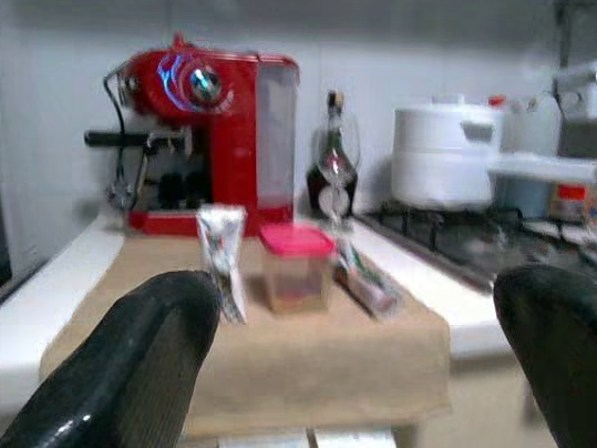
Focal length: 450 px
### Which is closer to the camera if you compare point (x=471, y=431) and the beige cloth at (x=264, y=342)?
beige cloth at (x=264, y=342)

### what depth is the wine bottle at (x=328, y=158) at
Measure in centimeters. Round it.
83

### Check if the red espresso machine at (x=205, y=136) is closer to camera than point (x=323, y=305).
no

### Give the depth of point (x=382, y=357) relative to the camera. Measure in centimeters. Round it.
40

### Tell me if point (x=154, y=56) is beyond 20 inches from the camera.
yes

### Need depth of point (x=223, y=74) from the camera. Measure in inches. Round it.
26

